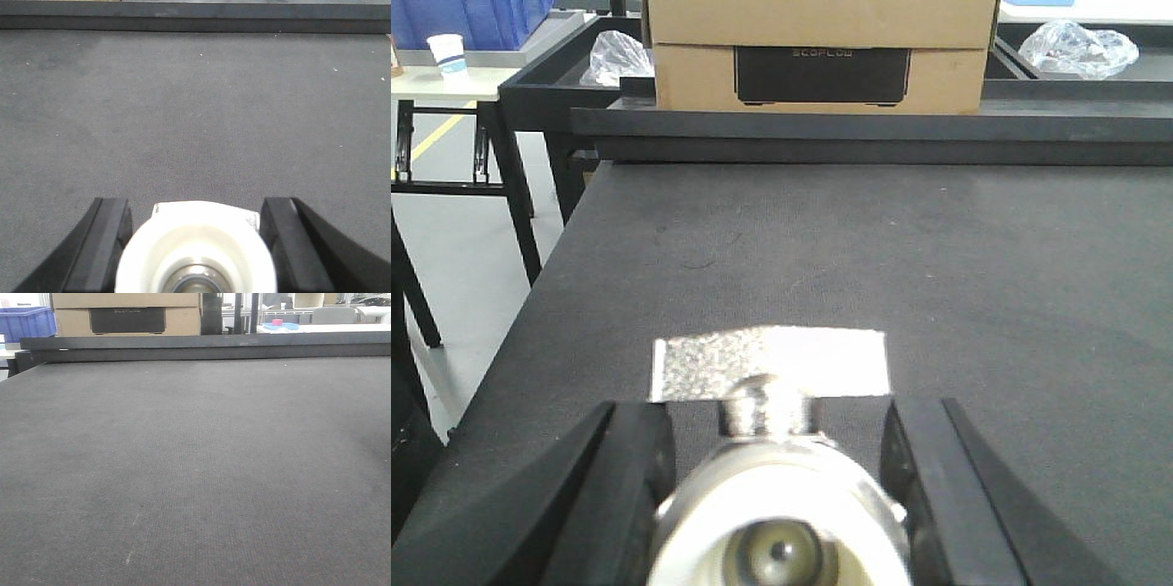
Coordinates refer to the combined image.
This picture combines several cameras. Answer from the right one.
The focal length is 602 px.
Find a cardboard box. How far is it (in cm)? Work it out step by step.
Position in the image: (819, 50)
Edge pixels: (655, 56), (986, 56)
Size in pixels = 986 - 655 = 331 px
Actual size: about 44.8 cm
Depth = focal length * actual size / size in pixels = 602 * 44.8 / 331 = 81.5 cm
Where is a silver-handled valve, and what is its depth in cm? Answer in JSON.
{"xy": [780, 542], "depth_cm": 9.8}
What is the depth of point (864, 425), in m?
0.476
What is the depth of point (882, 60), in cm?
82.4
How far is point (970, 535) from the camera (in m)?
0.075
